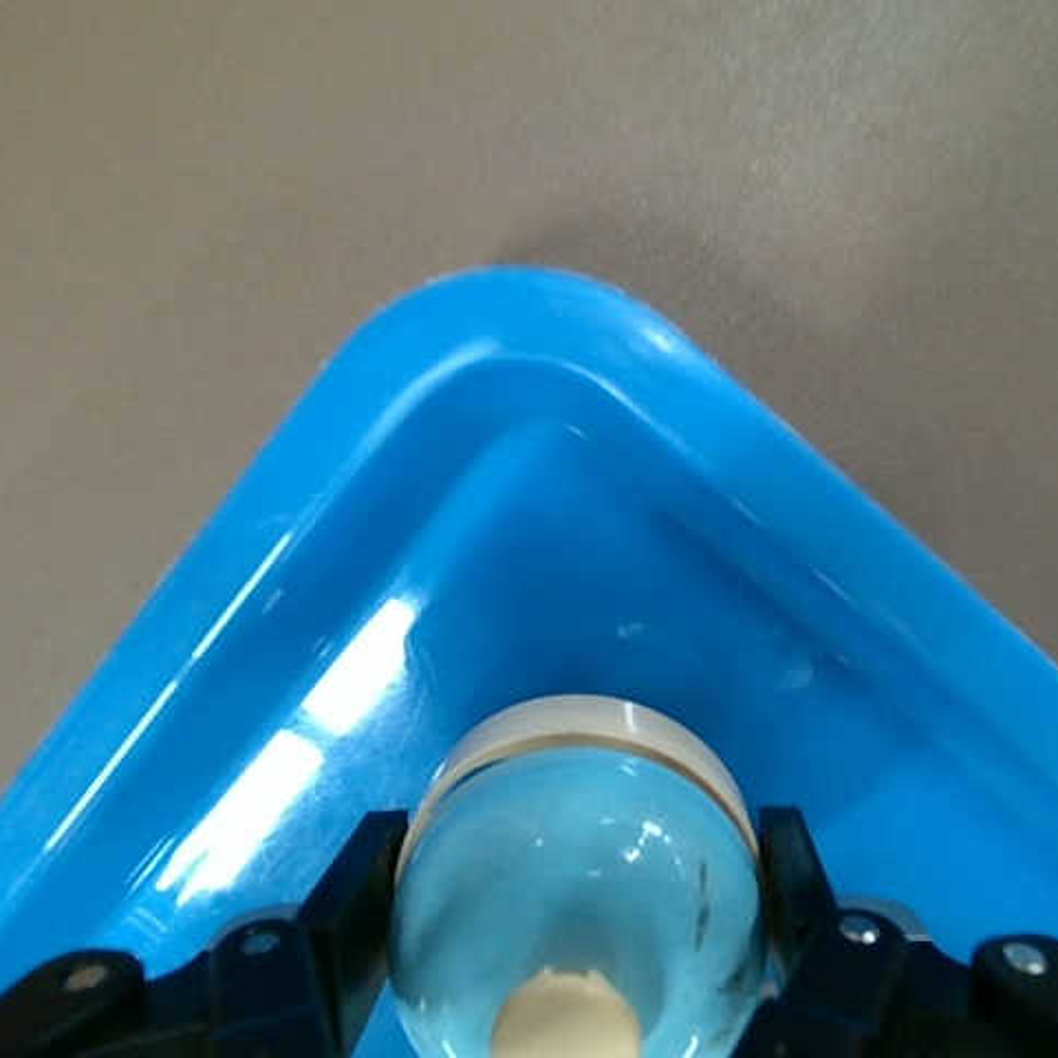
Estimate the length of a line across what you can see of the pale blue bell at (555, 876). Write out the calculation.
Real size: about 5.4 cm
Edges: (395, 876), (759, 876)
Size in pixels = 759 - 395 = 364 px
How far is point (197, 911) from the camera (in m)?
0.178
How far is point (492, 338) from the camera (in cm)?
12.7
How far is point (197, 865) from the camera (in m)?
0.175
